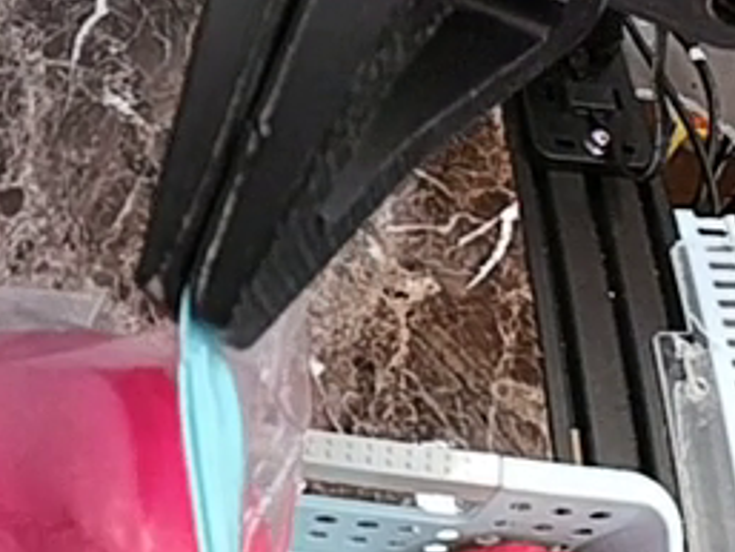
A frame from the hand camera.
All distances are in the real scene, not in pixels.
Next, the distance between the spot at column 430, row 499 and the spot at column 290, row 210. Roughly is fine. Approx. 10 inches.
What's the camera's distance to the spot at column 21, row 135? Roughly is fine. Approx. 17 inches.
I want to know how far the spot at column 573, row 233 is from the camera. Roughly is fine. Approx. 19 inches.
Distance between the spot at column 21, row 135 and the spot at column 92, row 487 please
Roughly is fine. Approx. 14 inches.
